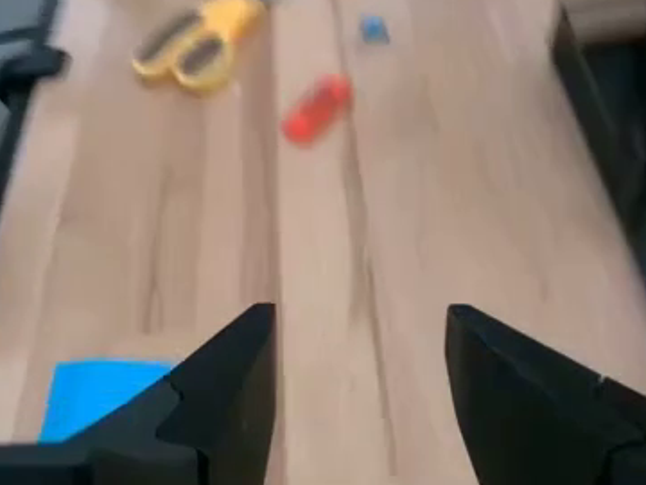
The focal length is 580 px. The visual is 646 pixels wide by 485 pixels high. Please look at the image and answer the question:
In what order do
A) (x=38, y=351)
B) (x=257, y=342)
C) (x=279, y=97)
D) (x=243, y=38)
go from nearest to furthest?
(x=257, y=342) → (x=38, y=351) → (x=279, y=97) → (x=243, y=38)

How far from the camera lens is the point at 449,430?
0.251m

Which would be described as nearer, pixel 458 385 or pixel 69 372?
pixel 458 385

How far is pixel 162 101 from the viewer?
38.7cm

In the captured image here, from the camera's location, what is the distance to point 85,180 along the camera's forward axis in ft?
1.193

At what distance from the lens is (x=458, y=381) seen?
0.099m

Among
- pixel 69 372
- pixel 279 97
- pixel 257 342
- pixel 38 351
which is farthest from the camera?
pixel 279 97

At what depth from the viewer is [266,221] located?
32.2cm

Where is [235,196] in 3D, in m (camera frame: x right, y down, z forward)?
(-0.051, -0.027, 0.335)

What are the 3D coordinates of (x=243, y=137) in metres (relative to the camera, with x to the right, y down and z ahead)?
(-0.050, -0.065, 0.356)

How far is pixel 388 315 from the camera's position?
0.925 feet

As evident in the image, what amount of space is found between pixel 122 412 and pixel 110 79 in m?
0.392

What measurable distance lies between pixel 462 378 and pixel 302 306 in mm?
199

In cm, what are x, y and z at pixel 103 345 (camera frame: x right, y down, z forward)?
(-11.6, 5.4, 30.1)

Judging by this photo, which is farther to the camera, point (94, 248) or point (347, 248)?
point (94, 248)

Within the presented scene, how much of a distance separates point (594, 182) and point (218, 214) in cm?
20.2

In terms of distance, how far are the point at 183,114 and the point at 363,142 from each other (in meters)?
0.125

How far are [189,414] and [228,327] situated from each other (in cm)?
2.9

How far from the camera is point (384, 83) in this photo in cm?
35.7

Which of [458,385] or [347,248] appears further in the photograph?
[347,248]

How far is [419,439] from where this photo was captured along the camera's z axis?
0.826 feet

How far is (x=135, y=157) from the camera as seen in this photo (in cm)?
36.6

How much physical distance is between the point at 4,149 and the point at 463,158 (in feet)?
1.014
